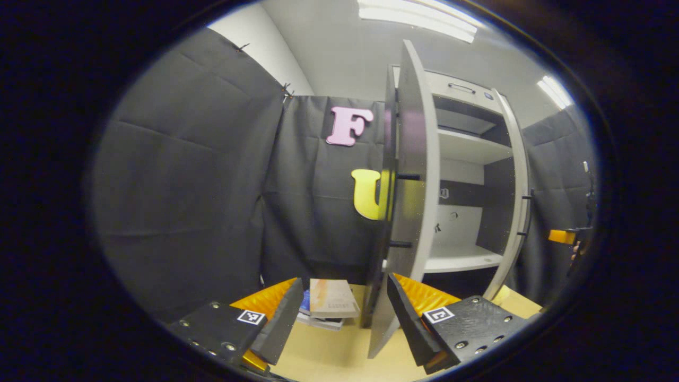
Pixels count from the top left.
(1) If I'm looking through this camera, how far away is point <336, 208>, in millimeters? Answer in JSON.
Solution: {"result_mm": 1002}
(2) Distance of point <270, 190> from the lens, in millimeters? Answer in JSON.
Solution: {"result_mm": 1072}
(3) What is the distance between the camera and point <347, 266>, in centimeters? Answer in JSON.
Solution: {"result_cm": 97.7}
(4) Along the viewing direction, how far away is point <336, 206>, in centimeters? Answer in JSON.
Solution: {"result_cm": 100.3}
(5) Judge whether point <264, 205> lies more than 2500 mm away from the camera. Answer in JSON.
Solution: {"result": false}
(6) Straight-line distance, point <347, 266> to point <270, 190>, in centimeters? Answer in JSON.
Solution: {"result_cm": 74.9}
